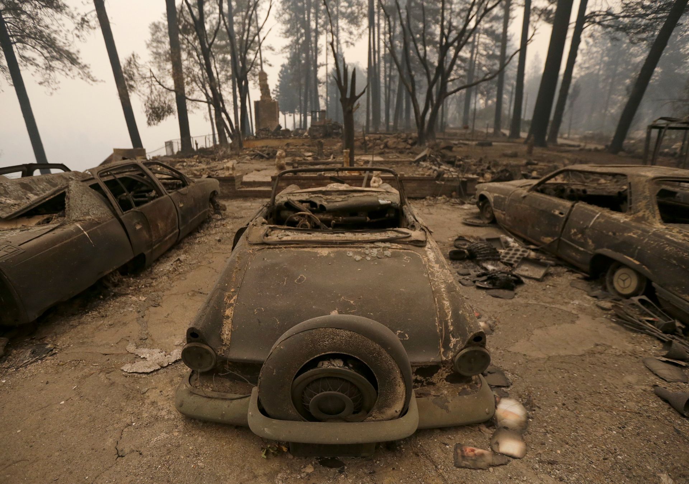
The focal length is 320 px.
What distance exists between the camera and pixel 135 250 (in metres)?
4.10

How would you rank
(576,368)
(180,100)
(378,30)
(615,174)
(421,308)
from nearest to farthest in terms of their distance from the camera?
(421,308), (576,368), (615,174), (180,100), (378,30)

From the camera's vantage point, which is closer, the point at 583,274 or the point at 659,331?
the point at 659,331

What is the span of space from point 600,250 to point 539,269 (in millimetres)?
763

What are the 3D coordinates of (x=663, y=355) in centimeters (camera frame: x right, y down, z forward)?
(275, 98, 279)

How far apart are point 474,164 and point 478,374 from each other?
11761mm

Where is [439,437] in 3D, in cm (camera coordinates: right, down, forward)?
(58, 119, 198)

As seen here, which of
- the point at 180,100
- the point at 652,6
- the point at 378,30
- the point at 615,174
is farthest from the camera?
the point at 378,30

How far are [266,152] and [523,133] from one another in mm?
30709

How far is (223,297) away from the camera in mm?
2129

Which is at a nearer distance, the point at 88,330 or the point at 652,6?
the point at 88,330

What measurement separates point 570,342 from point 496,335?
0.66 meters

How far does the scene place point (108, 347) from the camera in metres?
3.03

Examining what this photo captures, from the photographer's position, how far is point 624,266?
142 inches

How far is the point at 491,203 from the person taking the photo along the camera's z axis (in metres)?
6.12

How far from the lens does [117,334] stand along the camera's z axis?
3.21m

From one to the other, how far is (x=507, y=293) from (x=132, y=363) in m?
4.00

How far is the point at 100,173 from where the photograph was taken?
4.25 m

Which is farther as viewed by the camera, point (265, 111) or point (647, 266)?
point (265, 111)

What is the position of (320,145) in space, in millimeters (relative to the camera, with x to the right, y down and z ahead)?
(-1142, -4541, 15266)

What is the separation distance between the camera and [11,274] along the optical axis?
2.74 metres

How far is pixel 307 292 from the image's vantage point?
2.14m

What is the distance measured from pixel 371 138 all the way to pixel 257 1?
1033 cm
